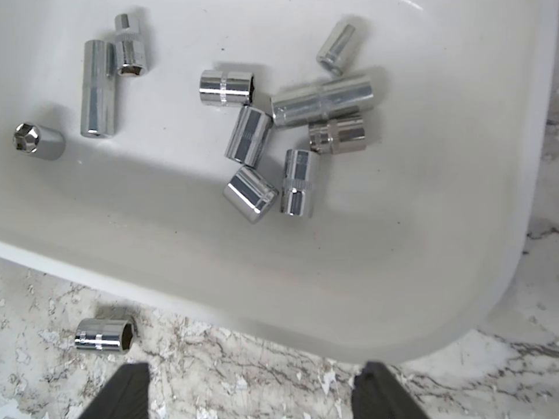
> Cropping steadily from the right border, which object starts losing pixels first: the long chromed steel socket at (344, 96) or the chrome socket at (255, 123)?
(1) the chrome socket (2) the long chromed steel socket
(2) the long chromed steel socket
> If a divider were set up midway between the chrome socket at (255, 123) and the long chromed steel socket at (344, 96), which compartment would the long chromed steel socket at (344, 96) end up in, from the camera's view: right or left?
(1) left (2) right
(2) right
